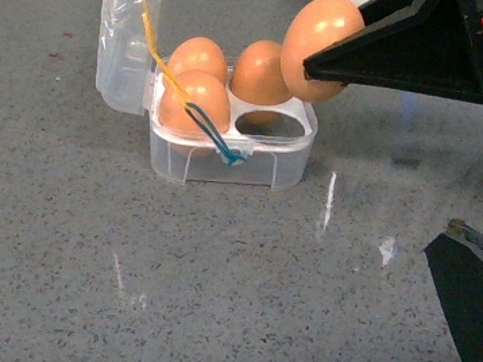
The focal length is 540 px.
distance gripper fingertips→the box at pixel 275,150? Answer in a sentence.
=> The gap is 209 mm.
